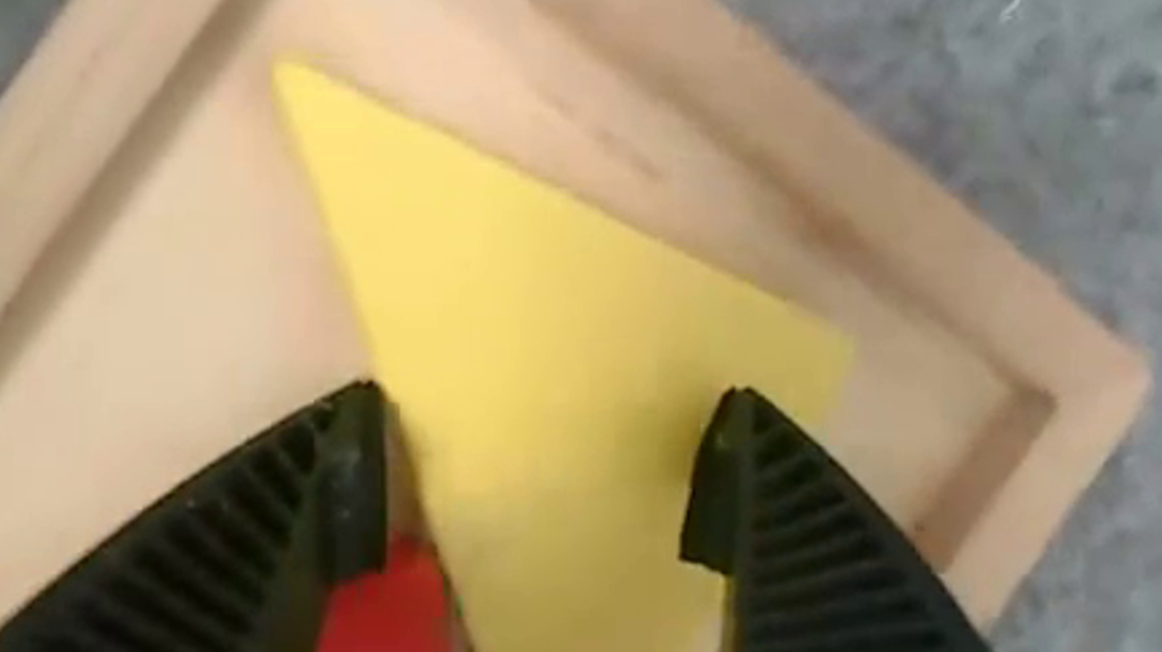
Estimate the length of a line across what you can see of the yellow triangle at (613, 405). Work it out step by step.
Physical size: about 5.2 cm
Endpoints: (416, 475), (834, 328)
Apparent size = sqrt((834 - 416)^2 + (475 - 328)^2) = 443 px
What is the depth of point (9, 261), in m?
0.119
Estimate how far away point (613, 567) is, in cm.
13.7
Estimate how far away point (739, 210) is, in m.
0.141
